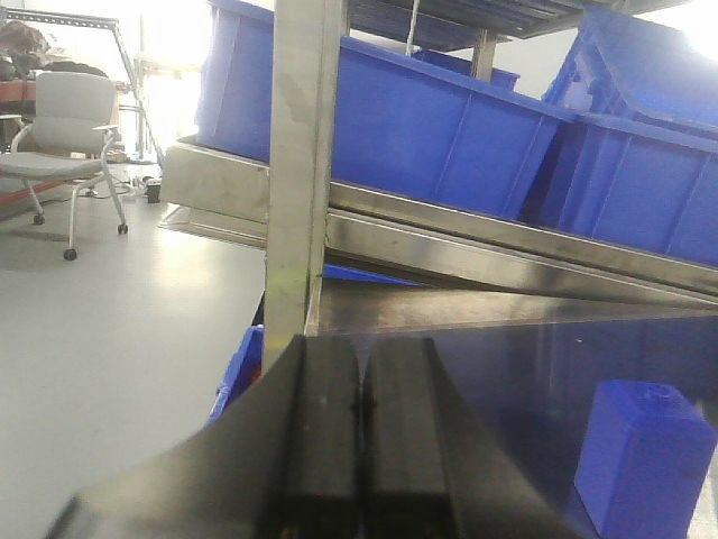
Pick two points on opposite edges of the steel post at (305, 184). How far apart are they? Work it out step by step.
Real size ~ 6.4 cm
Edges: (269, 183), (329, 186)
Apparent size = sqrt((329 - 269)**2 + (186 - 183)**2) = 60 px
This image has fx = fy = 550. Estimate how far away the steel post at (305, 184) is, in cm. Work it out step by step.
Depth = focal length * real size / apparent size = 550 * 6.4 / 60 = 58.7 cm
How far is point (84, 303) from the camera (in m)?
2.082
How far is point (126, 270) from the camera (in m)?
2.422
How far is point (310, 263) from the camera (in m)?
0.610
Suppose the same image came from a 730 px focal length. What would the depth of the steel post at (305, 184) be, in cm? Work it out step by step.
Depth = focal length * real size / apparent size = 730 * 6.4 / 60 = 77.9 cm
